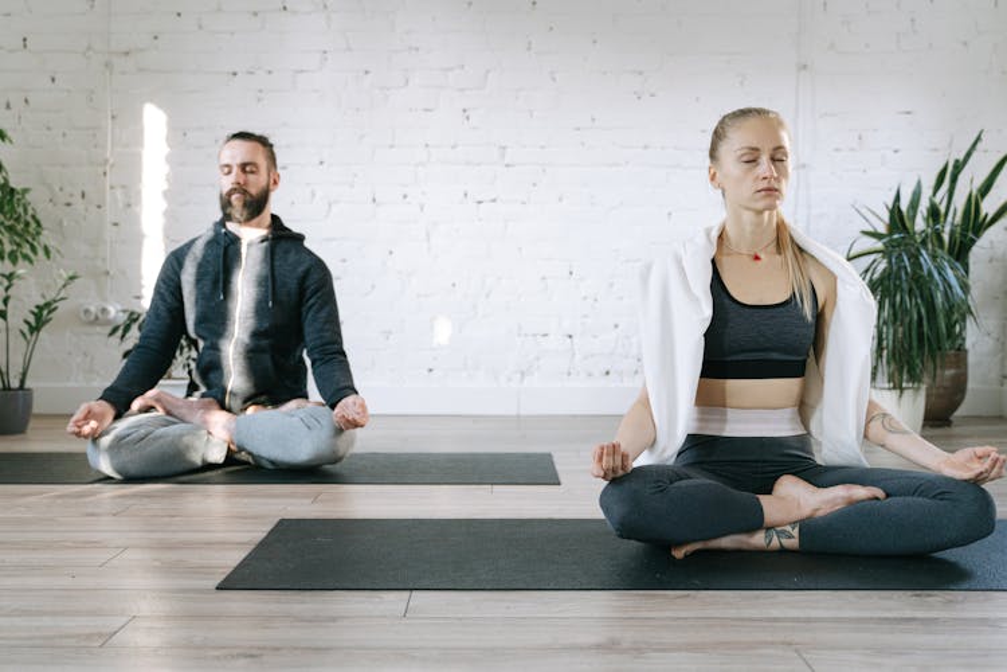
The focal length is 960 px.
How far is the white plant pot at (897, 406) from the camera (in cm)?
408.2
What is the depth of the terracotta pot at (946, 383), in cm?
435.5
